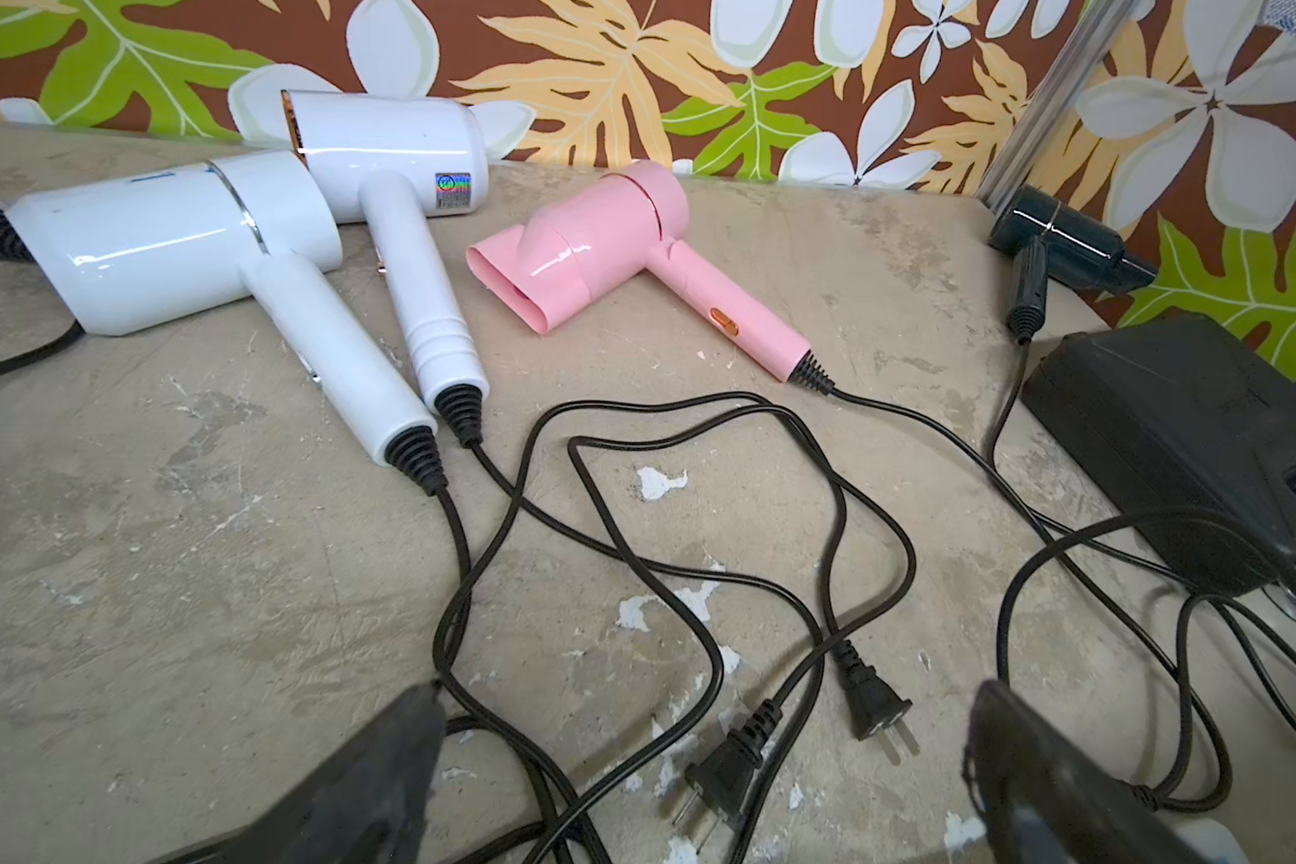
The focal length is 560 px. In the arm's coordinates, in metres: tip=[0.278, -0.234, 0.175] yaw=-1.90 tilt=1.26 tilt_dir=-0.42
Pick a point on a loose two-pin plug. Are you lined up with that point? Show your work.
Loose two-pin plug: at (726, 771)
Where the gripper would land if lowered vertically: (595, 862)
Error right in the picture: about 0.048 m
Error up in the picture: about 0.028 m
Picture right, in the arm's axes = (cos(yaw), sin(yaw)) = (cos(-1.90), sin(-1.90)) = (-0.323, -0.946)
Picture up, in the arm's axes = (-sin(yaw), cos(yaw)) = (0.946, -0.323)
Move = error right * picture right + error up * picture up = 0.048 * (-0.323, -0.946) + 0.028 * (0.946, -0.323) = (0.011, -0.054) m
New position = tip + move = (0.278, -0.234) + (0.011, -0.054) = (0.289, -0.288) m
Length of the move = sqrt(0.011^2 + (-0.054)^2) = 0.055 m
Lined up (within 0.02 m)? 0.055 >= 0.02, so no
